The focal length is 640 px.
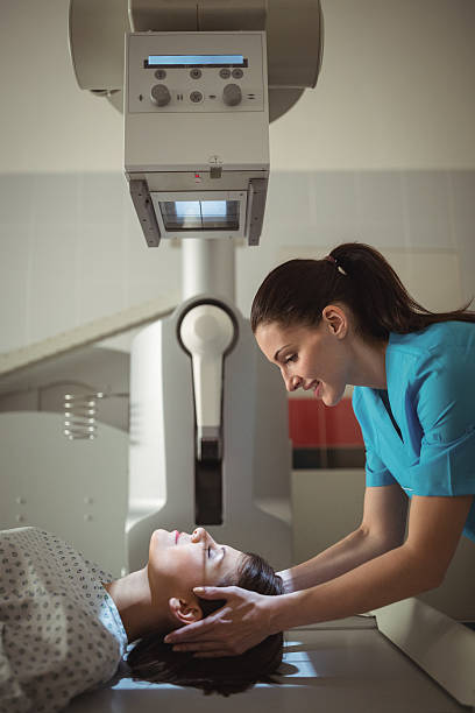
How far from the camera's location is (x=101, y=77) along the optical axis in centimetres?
126

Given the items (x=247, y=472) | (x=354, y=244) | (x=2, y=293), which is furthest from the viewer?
(x=2, y=293)

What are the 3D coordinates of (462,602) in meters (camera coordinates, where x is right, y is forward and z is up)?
(0.83, 2.34, -0.91)

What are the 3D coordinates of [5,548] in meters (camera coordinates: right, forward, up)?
(-0.43, 1.18, -0.36)

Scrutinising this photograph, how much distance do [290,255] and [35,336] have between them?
3.57 ft

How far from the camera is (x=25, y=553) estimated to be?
46.8 inches

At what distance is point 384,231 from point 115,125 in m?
1.25

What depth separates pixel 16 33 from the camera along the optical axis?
2727mm

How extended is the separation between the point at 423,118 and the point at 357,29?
48 cm

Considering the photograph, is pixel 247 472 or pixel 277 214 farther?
pixel 277 214

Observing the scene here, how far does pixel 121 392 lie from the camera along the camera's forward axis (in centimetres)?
248

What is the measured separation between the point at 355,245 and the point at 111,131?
1.78 metres

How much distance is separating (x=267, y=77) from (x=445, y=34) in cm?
206

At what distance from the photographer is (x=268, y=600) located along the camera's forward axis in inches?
43.3

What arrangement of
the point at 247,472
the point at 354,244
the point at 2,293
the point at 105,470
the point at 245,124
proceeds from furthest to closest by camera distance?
1. the point at 2,293
2. the point at 105,470
3. the point at 247,472
4. the point at 354,244
5. the point at 245,124

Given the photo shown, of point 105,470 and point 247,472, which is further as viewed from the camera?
point 105,470

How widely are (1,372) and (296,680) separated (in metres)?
1.49

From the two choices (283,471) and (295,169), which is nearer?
(283,471)

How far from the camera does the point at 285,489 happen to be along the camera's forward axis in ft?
5.32

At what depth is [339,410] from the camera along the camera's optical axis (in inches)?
100

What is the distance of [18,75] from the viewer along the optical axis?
275 cm

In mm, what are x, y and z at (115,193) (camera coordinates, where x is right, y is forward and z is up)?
(-513, 2678, 684)

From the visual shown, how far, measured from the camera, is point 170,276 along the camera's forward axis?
2.64m
